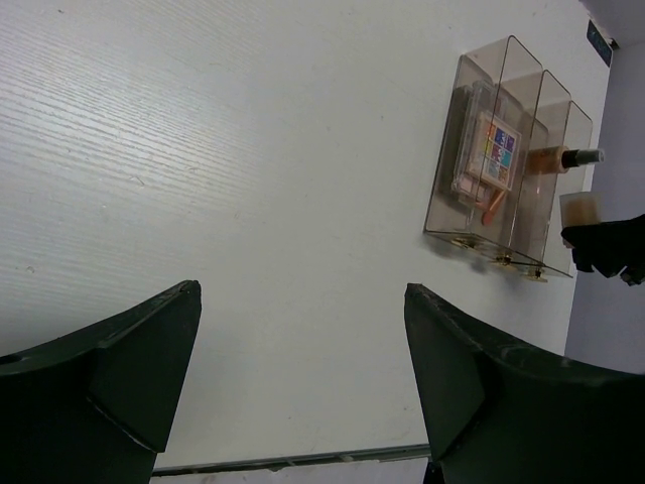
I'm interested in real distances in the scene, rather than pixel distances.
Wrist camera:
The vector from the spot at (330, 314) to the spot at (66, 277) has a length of 22.2 centimeters.
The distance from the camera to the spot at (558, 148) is 51.3 centimeters.
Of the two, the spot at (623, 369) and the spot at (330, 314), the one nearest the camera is the spot at (330, 314).
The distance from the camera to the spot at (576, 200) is 48.4 centimeters.
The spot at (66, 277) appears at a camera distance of 25.6 centimeters.
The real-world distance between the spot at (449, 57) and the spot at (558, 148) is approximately 19.4 centimeters.
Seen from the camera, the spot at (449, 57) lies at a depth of 45.8 centimeters.
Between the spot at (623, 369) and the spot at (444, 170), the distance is 51.2 centimeters.
